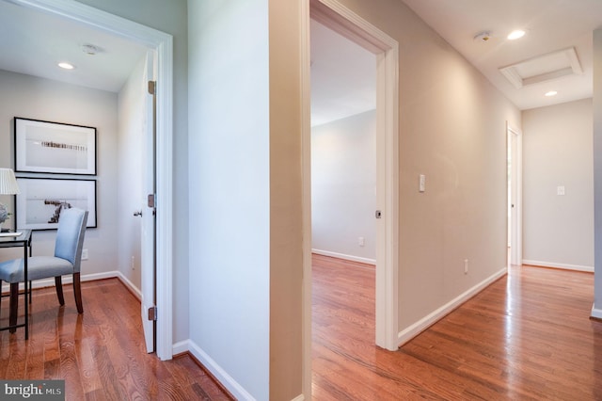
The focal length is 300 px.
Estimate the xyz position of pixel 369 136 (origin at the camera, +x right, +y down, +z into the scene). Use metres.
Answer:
(1.08, -1.02, 4.78)

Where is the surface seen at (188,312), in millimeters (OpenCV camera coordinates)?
(-741, 741, 1995)

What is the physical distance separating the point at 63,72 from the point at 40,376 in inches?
117

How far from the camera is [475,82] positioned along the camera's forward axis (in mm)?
3105

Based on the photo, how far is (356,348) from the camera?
6.64 feet

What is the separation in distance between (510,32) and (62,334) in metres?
4.19

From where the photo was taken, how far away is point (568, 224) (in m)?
4.26

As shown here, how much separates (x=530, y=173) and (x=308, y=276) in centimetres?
469

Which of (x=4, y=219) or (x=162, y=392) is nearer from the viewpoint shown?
(x=162, y=392)

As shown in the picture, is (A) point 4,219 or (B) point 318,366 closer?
(B) point 318,366

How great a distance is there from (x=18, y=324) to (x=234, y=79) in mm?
2548

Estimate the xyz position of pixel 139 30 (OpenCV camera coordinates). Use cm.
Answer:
(-95, -100, 179)

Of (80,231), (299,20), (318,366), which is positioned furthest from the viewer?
(80,231)

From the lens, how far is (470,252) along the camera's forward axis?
300cm

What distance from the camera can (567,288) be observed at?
3375mm

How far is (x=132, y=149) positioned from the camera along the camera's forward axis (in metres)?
3.20

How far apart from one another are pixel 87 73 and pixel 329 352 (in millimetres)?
3631

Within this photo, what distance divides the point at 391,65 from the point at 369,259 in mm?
3345

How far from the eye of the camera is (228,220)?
158cm

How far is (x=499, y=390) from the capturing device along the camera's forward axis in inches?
61.9

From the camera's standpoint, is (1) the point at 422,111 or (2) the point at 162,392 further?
(1) the point at 422,111

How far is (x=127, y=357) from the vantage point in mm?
1909

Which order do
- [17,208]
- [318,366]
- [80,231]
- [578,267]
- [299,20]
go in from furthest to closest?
[578,267]
[17,208]
[80,231]
[318,366]
[299,20]
